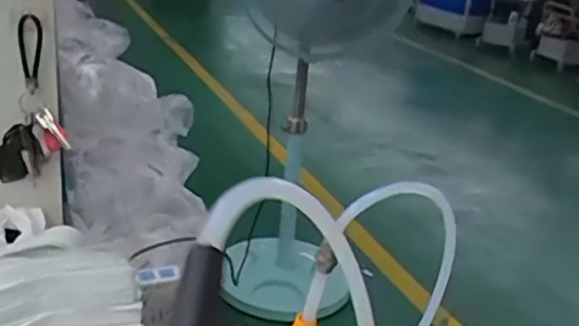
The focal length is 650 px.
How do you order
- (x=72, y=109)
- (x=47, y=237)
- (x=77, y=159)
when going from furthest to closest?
(x=72, y=109), (x=77, y=159), (x=47, y=237)

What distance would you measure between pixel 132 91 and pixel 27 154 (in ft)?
4.022

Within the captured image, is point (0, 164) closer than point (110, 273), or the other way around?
point (110, 273)

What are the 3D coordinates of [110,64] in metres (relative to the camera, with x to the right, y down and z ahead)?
(-0.552, -0.305, 2.000)

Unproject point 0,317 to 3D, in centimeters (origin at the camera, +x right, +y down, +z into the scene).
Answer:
(-26.5, 14.2, 59.6)

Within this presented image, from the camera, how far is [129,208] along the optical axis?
161.9 cm

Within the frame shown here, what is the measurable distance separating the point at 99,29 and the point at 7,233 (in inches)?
65.76

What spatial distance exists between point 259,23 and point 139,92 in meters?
0.532

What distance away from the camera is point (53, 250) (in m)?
0.694

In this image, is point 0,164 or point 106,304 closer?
point 106,304

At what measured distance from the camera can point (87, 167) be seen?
161.1cm

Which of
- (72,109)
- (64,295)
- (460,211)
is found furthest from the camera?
(460,211)

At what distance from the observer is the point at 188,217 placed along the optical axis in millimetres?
1568

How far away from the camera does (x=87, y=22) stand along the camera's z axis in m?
2.289

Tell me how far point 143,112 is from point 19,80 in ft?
3.990

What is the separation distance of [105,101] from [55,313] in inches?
55.85

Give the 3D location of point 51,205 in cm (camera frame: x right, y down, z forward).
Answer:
(-29.0, 5.1, 79.0)

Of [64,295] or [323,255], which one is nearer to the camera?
[323,255]

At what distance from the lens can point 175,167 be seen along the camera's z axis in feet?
5.426

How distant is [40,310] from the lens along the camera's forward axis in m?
0.612

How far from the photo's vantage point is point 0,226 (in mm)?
729

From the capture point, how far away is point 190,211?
155.7cm

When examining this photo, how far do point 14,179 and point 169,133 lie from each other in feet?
3.865
